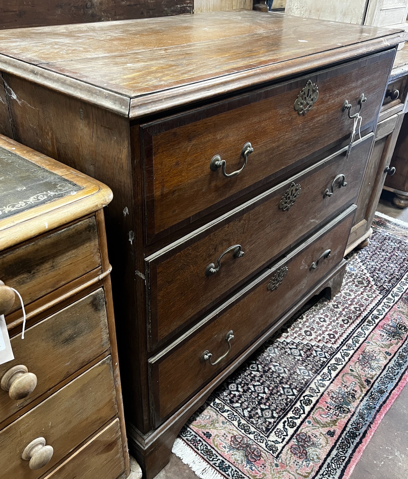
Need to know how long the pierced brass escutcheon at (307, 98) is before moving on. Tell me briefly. around 0.08 meters
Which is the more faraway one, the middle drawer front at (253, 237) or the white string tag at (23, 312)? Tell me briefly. That would be the middle drawer front.
